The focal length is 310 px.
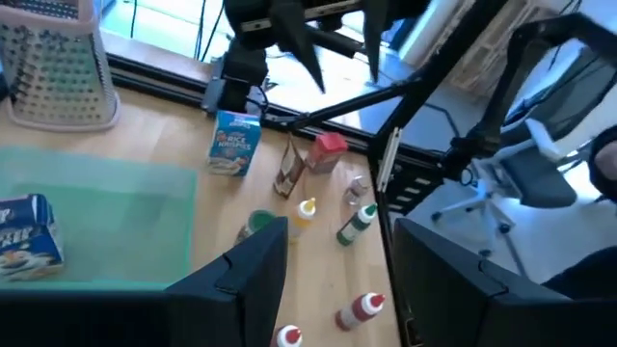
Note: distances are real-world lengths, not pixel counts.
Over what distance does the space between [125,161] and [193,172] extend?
11.2 cm

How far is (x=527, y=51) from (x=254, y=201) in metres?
0.65

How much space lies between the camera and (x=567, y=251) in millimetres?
2405

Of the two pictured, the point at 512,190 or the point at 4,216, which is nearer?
the point at 4,216

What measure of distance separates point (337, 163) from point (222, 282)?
689mm

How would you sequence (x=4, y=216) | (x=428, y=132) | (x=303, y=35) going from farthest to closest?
(x=428, y=132) > (x=4, y=216) > (x=303, y=35)

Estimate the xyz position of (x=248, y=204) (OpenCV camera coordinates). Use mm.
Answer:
(-116, 52, 576)

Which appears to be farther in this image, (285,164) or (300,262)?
(285,164)

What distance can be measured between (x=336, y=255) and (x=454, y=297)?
528mm

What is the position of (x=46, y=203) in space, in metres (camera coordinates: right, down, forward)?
(-0.290, 0.030, 0.339)

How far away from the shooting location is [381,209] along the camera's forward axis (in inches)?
27.72

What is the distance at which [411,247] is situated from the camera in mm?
90

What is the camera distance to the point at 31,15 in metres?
0.40

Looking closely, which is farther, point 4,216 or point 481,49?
point 481,49

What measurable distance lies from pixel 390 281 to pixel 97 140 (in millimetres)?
589

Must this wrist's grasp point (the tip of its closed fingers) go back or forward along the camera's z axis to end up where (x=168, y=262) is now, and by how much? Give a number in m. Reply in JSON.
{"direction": "forward", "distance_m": 0.350}

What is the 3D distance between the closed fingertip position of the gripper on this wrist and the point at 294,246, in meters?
0.46

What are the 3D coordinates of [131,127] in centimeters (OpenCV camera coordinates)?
(-33.6, -9.1, 58.0)

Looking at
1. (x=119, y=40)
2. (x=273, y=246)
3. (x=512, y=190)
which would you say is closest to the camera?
(x=273, y=246)

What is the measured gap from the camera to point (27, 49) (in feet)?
1.40

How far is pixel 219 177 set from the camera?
58.7 centimetres

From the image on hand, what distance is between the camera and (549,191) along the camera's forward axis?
166.0cm

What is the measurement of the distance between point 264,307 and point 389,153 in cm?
69.4

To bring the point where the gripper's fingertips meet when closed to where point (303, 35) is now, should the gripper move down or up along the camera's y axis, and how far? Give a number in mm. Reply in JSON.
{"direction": "up", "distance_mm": 141}

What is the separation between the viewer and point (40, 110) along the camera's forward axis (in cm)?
49.3

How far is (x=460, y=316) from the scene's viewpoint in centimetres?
6.6

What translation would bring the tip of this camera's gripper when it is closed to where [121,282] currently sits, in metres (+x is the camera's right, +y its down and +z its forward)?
(-0.268, 0.126, 0.311)
